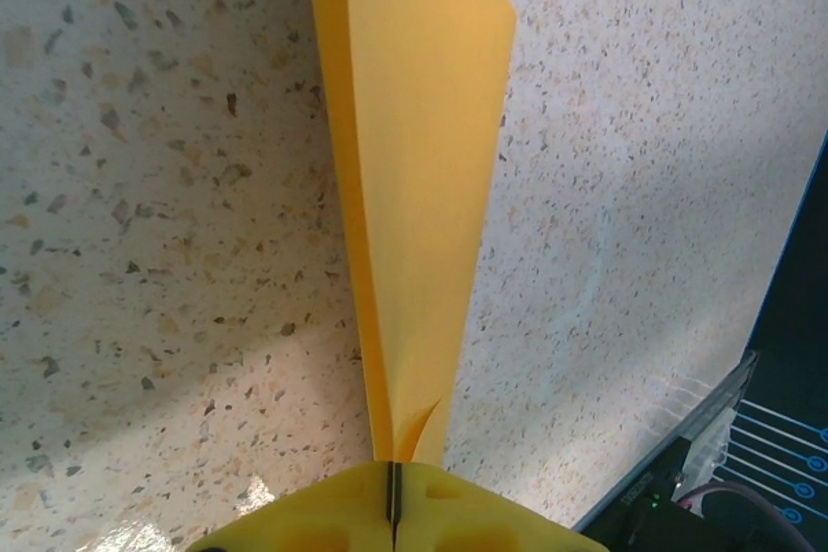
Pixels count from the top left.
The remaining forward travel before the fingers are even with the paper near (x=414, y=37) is 2.0 inches.
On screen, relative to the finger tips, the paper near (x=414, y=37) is higher.
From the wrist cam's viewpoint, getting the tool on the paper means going up.
